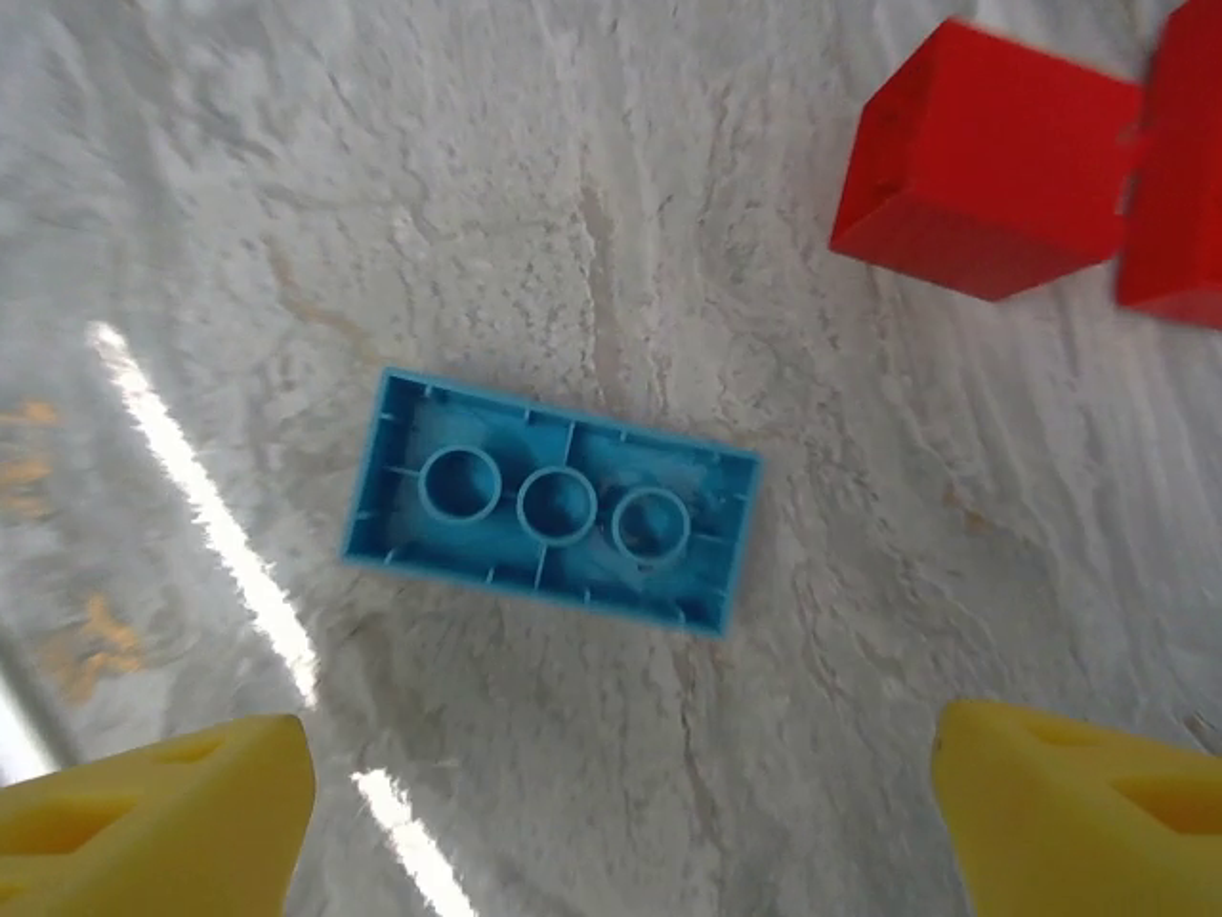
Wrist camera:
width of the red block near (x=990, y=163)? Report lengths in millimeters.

48 millimeters

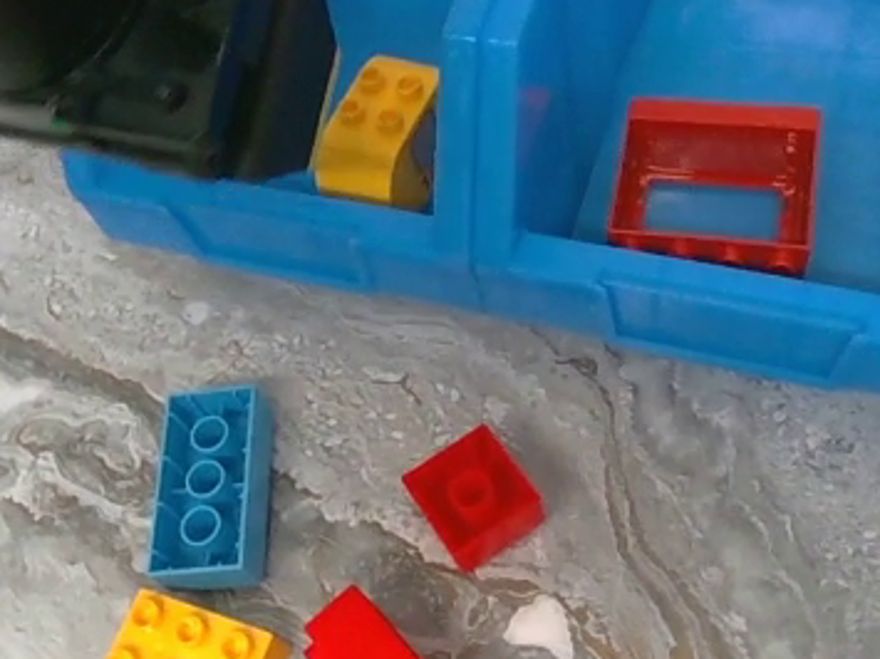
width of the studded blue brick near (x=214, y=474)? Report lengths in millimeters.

36 millimeters

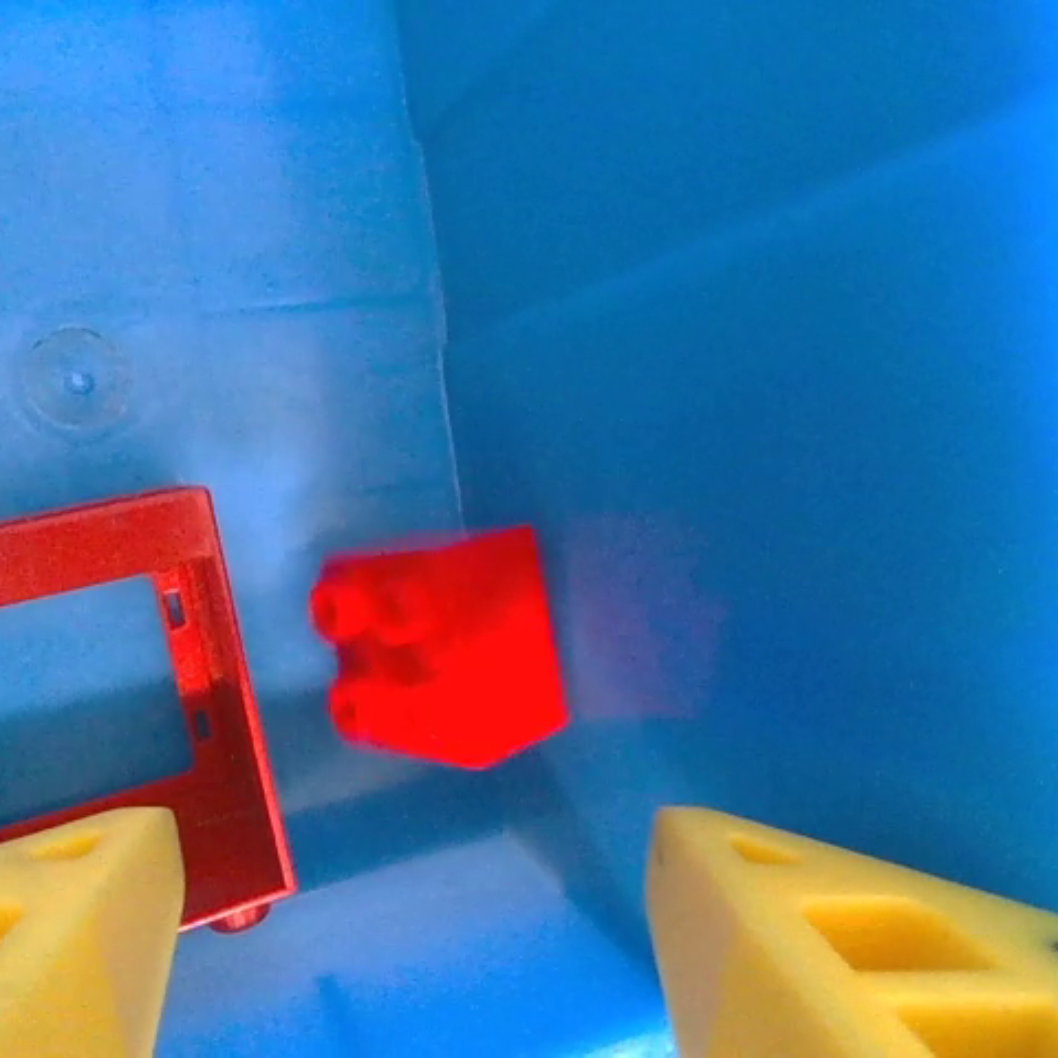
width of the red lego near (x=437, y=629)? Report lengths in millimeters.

35 millimeters

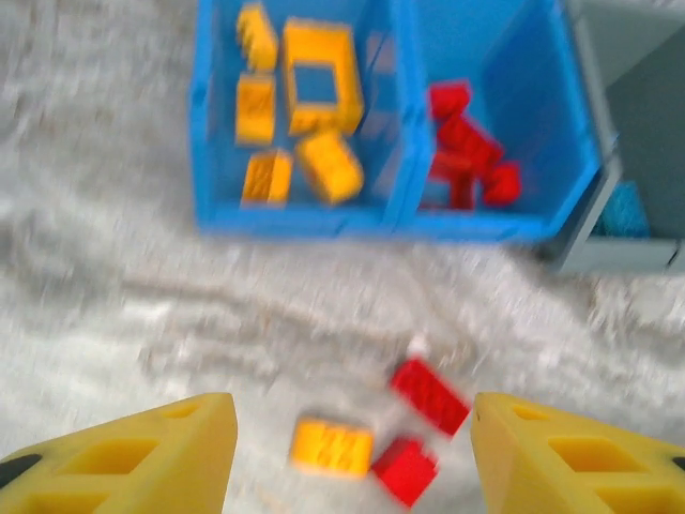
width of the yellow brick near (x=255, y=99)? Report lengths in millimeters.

33 millimeters

